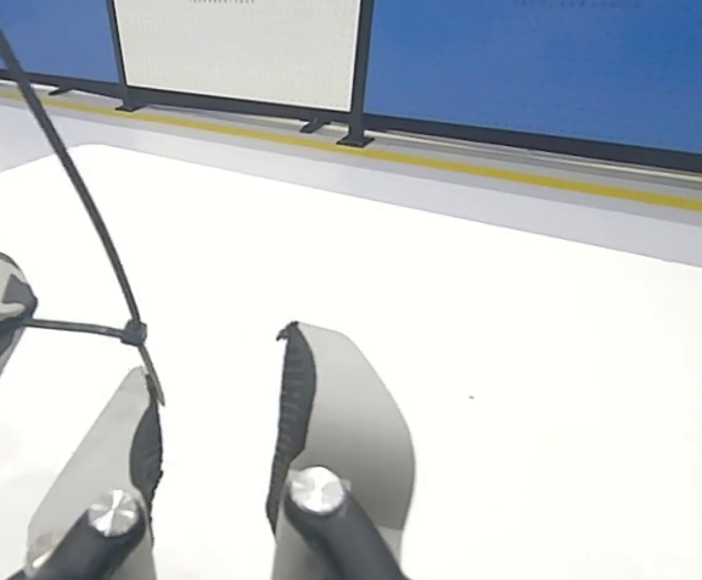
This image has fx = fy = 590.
Guess how far the surface at (518, 396) is from the lens. I need it in m.
Answer: 0.324
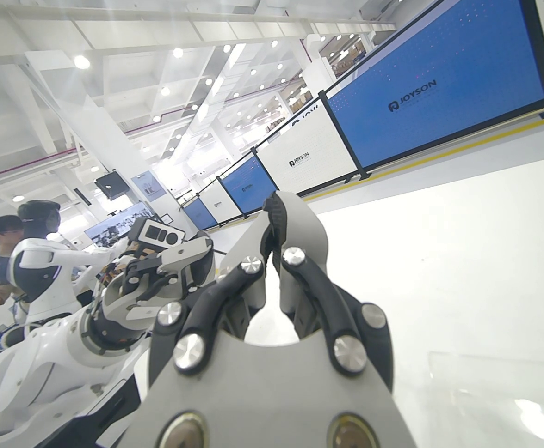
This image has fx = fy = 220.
Guess how far the surface at (367, 139) is from the lens. I need it in m.
Answer: 2.135
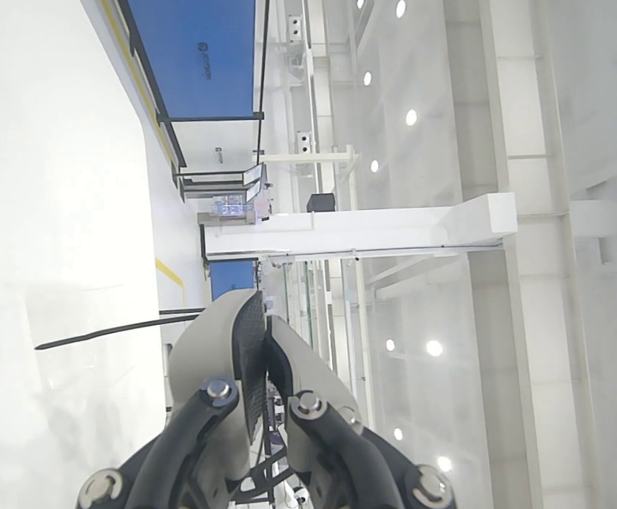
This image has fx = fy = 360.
Guess how far the surface at (355, 232) is from the lens. I need it in m.
Answer: 4.541
